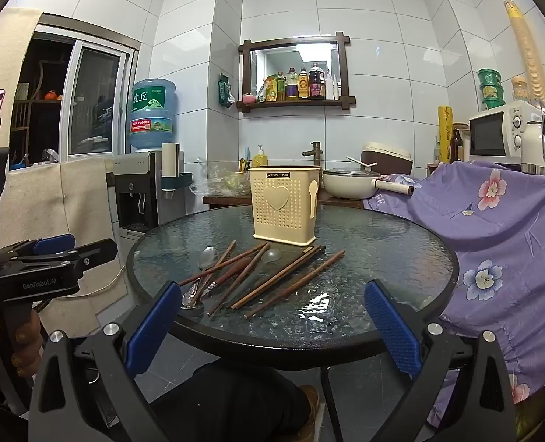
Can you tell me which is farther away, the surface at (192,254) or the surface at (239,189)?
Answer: the surface at (239,189)
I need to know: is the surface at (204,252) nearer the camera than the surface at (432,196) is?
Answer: yes
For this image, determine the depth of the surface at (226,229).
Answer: around 59.0 cm
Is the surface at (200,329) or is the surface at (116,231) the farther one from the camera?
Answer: the surface at (116,231)
